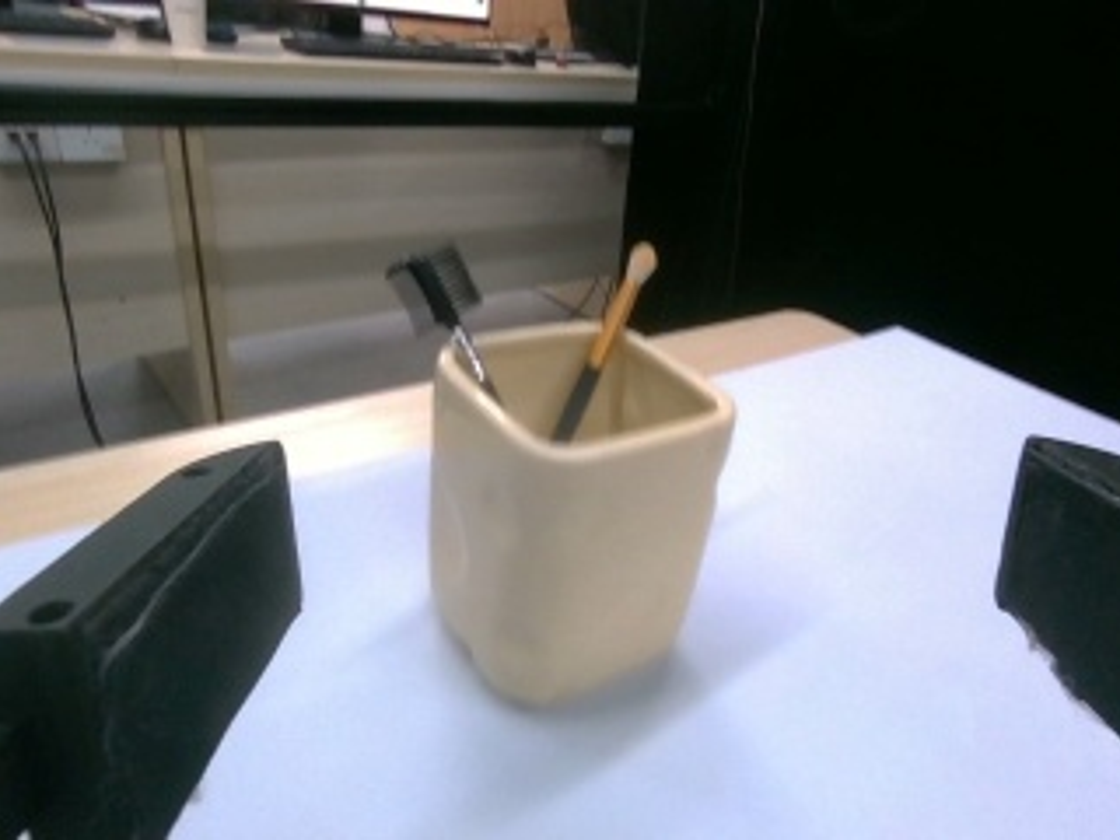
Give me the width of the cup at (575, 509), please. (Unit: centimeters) 9.7
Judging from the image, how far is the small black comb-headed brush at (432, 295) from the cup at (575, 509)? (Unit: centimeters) 8.8
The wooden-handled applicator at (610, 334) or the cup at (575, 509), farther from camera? wooden-handled applicator
